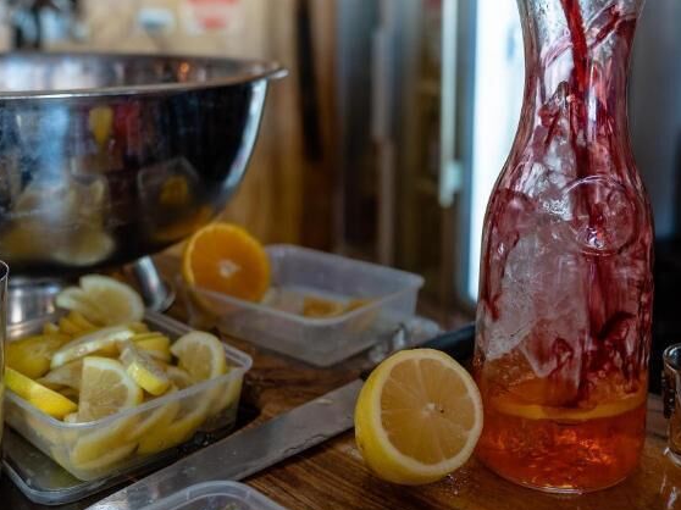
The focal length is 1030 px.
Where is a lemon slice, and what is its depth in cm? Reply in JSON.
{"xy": [417, 417], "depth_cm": 48.7}
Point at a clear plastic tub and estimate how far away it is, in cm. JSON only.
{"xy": [133, 422], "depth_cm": 49.8}
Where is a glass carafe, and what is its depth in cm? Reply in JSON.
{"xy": [569, 233], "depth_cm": 48.5}
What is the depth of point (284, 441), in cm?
51.7
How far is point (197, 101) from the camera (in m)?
0.631
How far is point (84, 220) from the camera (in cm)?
60.4
